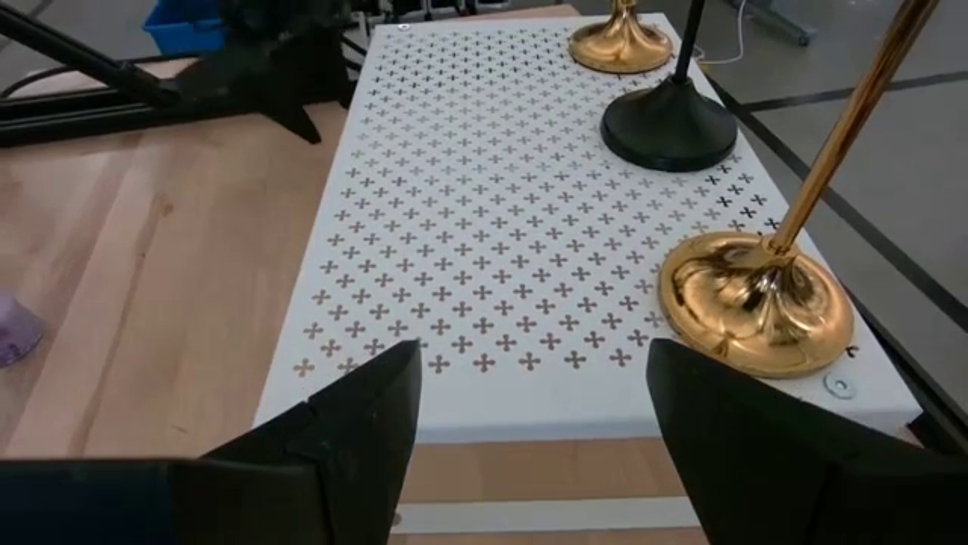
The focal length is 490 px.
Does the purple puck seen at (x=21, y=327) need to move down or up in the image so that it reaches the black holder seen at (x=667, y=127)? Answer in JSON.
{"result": "up"}
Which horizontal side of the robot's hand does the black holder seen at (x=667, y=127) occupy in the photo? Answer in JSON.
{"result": "right"}
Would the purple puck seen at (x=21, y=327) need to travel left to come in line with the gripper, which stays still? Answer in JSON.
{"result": false}
